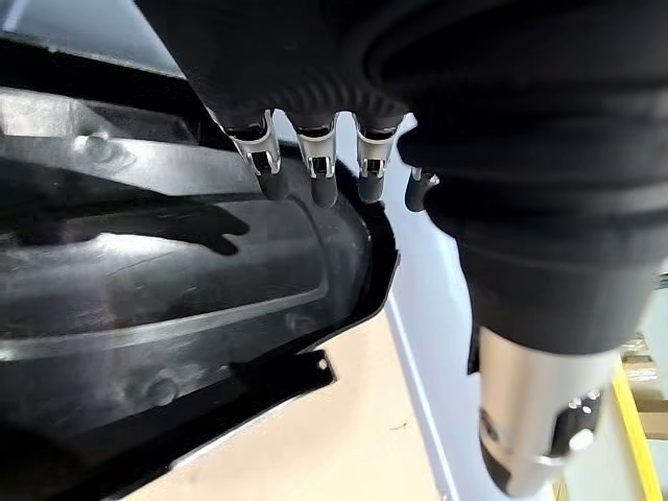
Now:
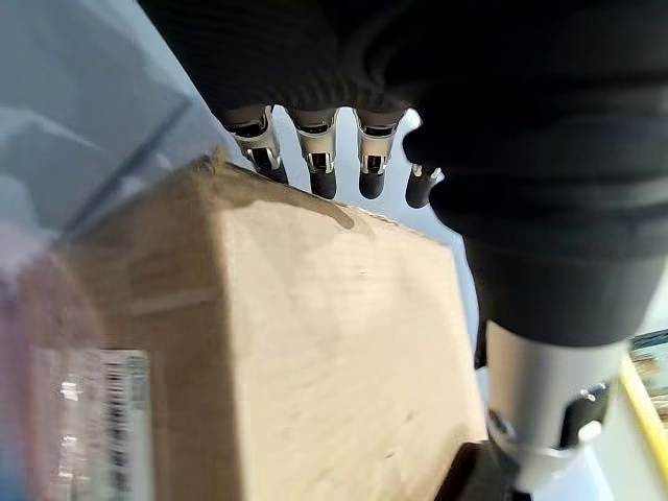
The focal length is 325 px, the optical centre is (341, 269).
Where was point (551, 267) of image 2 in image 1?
on the gripper
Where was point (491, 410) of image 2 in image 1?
on the gripper
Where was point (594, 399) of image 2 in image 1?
on the gripper
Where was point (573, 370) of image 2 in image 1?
on the gripper
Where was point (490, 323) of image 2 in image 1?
on the gripper
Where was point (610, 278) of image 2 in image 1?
on the gripper
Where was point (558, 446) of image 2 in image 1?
on the gripper
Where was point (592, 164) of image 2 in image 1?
on the gripper
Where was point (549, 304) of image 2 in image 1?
on the gripper
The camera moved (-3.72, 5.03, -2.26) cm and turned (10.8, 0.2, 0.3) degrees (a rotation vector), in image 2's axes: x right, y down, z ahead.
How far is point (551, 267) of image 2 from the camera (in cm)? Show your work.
Same point in image 1: it moves with the camera, so can't triangulate
Depth by eye ≈ 6.2 cm
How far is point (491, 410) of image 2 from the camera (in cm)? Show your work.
Same point in image 1: it moves with the camera, so can't triangulate
Depth by eye ≈ 8.7 cm
